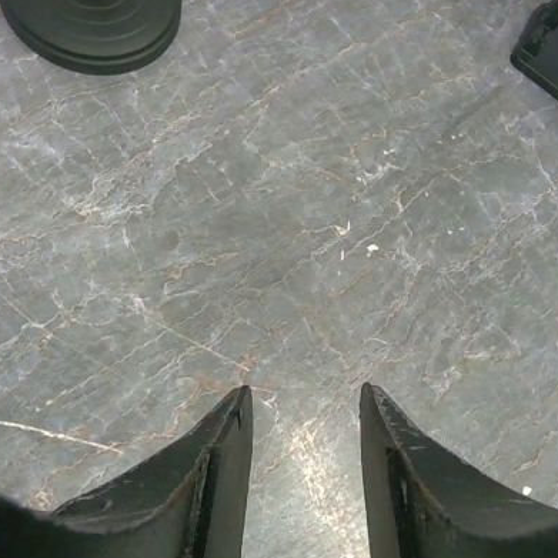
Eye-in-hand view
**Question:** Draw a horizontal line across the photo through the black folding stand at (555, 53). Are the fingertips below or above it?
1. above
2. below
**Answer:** 2.

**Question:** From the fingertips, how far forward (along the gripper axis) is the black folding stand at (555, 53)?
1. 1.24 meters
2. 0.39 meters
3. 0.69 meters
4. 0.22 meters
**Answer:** 2.

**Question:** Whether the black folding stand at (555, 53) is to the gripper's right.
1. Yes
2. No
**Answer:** 1.

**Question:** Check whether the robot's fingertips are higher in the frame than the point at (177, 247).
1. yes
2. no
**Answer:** 2.

